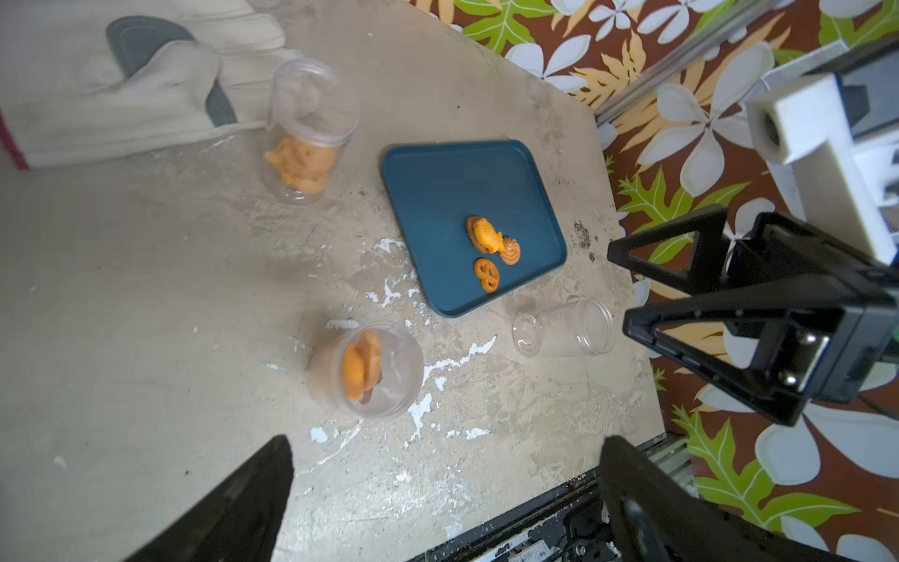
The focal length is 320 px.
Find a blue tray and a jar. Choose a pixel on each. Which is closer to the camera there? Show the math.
Blue tray: at (447, 184), depth ~ 45.2 cm
Jar: at (313, 118), depth ~ 24.1 cm
Depths: 24.1 < 45.2
Closer: jar
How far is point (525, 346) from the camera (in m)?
0.47
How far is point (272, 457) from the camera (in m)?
0.09
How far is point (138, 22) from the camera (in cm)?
28.3
